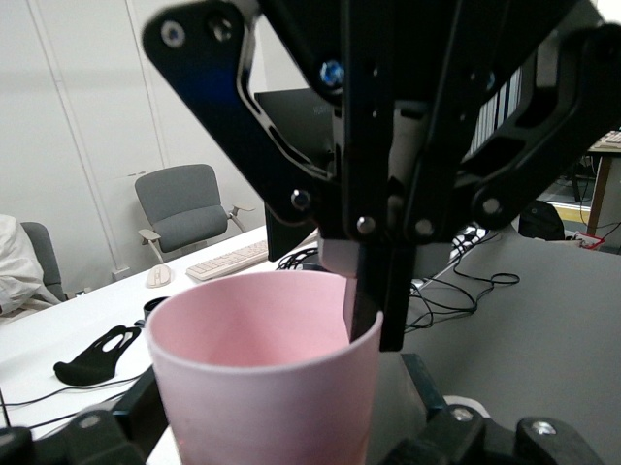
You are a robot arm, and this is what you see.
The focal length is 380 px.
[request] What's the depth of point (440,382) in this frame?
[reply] I'd say 59.9 cm.
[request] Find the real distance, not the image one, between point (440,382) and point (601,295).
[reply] Around 44.8 cm, point to point.
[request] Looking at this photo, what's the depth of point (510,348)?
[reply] It's roughly 65.6 cm from the lens.
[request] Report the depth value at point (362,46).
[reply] Somewhere near 9.4 cm.
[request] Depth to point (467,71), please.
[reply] I'd say 9.8 cm.
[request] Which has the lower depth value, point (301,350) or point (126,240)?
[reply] That would be point (301,350).
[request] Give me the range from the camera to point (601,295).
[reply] The depth is 77.6 cm.
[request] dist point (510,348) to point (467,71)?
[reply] Best guess: 68.1 cm.
